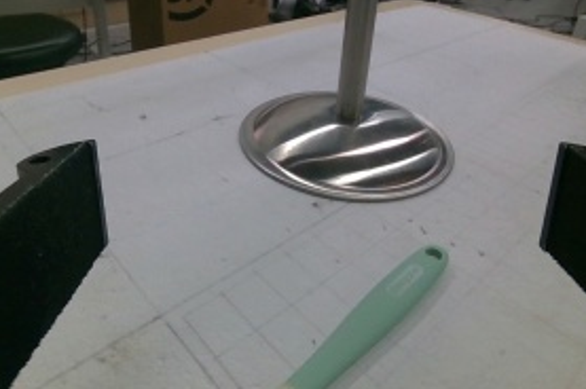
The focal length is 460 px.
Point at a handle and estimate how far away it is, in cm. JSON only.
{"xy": [369, 320], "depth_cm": 19.2}
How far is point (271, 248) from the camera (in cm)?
22.8
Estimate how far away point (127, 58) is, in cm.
45.2
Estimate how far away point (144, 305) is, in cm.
19.4
